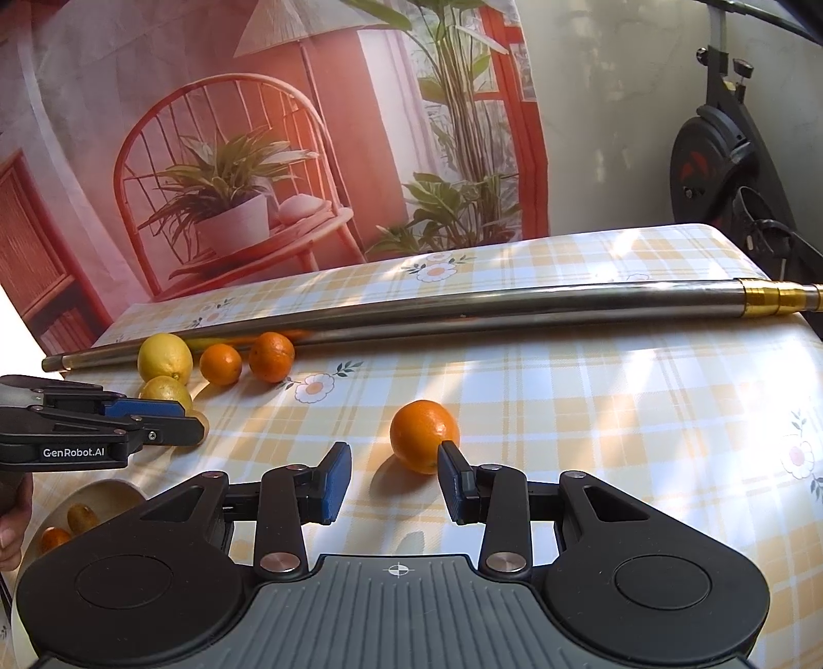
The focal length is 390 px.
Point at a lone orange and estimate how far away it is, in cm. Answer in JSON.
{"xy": [425, 436], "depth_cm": 18.2}
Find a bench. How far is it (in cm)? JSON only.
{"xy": [592, 412], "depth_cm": 19.5}
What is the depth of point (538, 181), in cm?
80.6
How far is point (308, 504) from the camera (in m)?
0.094
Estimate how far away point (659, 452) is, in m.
0.161
